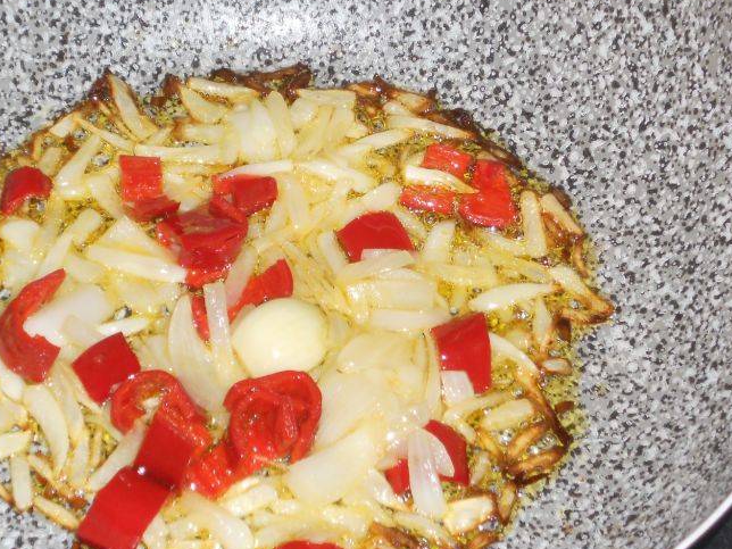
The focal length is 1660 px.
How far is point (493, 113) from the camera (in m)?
0.505
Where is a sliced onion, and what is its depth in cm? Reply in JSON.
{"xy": [192, 359], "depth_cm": 44.0}
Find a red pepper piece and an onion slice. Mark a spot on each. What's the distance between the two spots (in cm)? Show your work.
Red pepper piece: at (18, 339), depth ≈ 44.1 cm
Onion slice: at (427, 472), depth ≈ 42.5 cm
Offset in the image plane ≈ 11.2 cm
Depth offset = 44.1 - 42.5 = 1.6 cm
Total distance = sqrt(offset in the image plane^2 + depth offset^2) = sqrt(11.2^2 + 1.6^2) = 11.3 cm
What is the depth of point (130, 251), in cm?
46.2
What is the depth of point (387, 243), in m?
0.465
